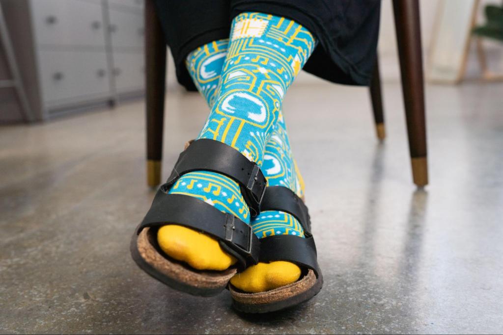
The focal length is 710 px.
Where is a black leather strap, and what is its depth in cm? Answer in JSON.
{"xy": [204, 223], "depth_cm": 63.4}
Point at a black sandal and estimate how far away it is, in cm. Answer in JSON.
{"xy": [201, 220], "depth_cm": 63.5}
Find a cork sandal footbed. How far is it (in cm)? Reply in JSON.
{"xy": [175, 269], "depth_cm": 61.0}
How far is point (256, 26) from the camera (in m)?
0.781
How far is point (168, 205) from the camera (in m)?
0.642
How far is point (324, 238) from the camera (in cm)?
92.3
